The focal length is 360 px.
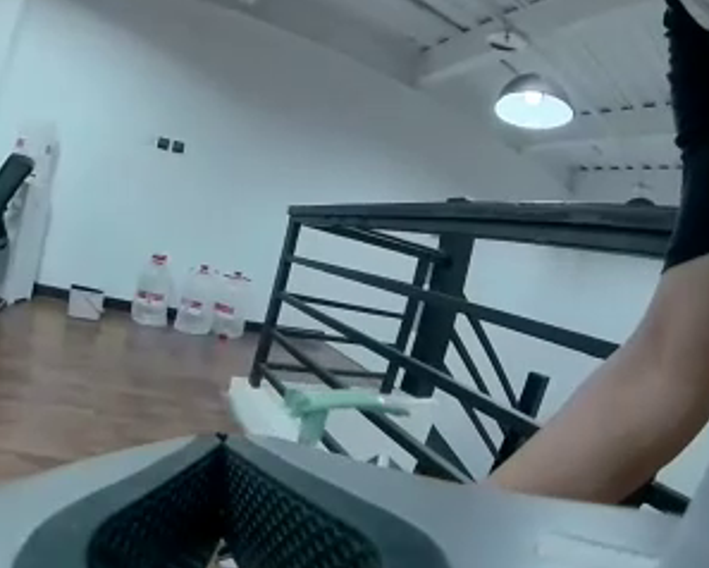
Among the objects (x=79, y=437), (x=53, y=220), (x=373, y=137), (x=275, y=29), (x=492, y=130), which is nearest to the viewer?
(x=79, y=437)

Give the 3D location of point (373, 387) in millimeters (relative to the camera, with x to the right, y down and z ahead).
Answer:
(131, 620, 2223)

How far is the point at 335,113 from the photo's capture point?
3064 mm

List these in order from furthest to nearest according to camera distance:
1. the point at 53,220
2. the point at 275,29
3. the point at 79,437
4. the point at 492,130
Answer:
the point at 492,130
the point at 275,29
the point at 53,220
the point at 79,437

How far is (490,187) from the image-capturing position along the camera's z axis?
4.264 metres

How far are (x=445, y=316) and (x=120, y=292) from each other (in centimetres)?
230.4

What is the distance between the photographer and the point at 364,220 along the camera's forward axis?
1.206 metres

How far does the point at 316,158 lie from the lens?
3040mm

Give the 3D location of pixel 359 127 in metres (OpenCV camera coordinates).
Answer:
(0.100, -1.406, 3.215)

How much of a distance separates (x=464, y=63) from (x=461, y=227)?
113.52 inches

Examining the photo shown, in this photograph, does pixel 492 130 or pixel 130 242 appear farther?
pixel 492 130

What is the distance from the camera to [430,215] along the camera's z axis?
96.1 cm

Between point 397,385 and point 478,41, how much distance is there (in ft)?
9.303

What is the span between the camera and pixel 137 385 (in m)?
1.420

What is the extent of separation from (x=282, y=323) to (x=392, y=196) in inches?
62.15

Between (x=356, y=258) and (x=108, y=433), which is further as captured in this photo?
(x=356, y=258)

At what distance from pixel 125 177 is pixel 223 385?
1727mm

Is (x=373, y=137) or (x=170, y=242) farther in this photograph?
(x=373, y=137)

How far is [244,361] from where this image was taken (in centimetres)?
224.4

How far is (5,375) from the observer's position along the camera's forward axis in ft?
3.218

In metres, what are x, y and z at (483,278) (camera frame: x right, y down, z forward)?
(1.459, -0.060, 4.289)

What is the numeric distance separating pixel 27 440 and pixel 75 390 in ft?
1.361

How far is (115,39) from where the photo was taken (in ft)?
6.376
